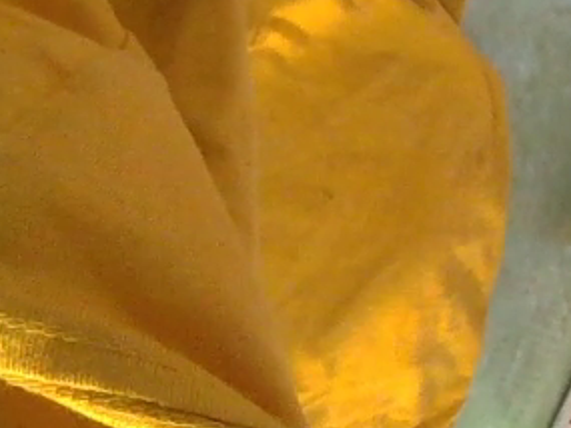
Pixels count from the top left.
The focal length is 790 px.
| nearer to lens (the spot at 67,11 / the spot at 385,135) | The spot at 67,11 |
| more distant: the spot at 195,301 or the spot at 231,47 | The spot at 231,47 |
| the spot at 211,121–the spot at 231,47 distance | 2.6 cm |
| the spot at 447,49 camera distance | 36.5 cm |
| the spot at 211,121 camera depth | 23.5 cm |
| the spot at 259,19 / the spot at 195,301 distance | 18.9 cm |
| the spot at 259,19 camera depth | 29.9 cm |
